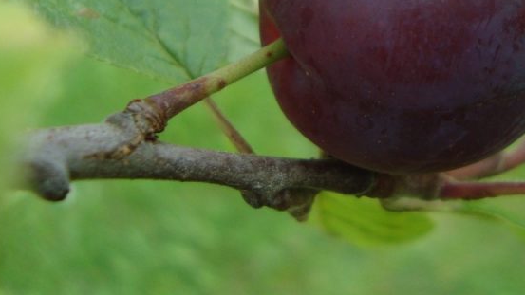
how far apart the plum at (x=423, y=19) and the tree branch at (x=189, y=163)
A rough figure will do. Don't use digits.
Three centimetres.
What distance is the tree branch at (x=189, y=163) from the camera at? A rough figure will do. Don't use digits.
Sixteen centimetres.
Report the depth value at the plum at (x=423, y=19). A rough figure will do. Don't use digits.
Sixteen centimetres.
